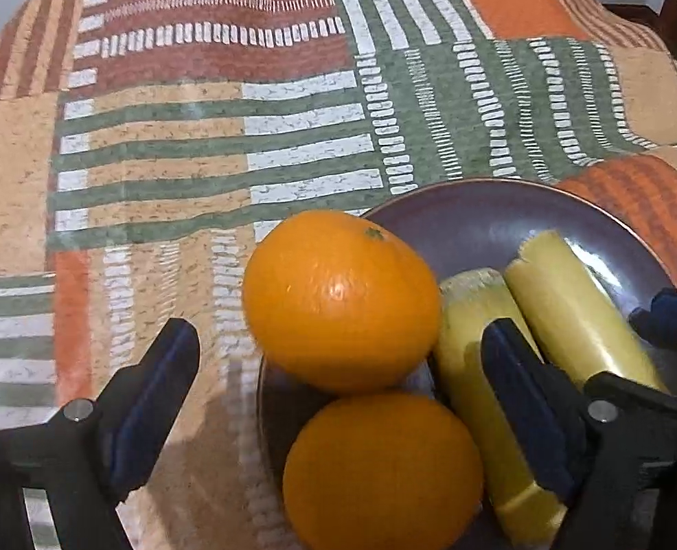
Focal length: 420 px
Input: Which is nearest the camera out of the spot at (526, 53) and the spot at (641, 255)?
Output: the spot at (641, 255)
Input: Which is nearest the camera out of the spot at (209, 176) and the spot at (602, 213)?
Output: the spot at (602, 213)
Input: Which is nearest the camera out of the spot at (25, 413) and the spot at (326, 491)?
Output: the spot at (326, 491)
Input: In the actual world, the spot at (90, 397) is how far from the spot at (602, 213) (m)?
Output: 0.259 m
